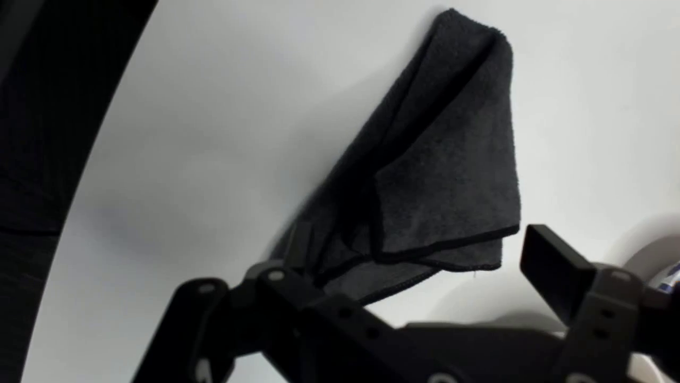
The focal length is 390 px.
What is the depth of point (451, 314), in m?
0.284
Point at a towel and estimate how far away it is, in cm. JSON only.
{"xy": [409, 211], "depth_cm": 20.5}
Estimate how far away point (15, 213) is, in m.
0.890
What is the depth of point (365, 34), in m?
0.243
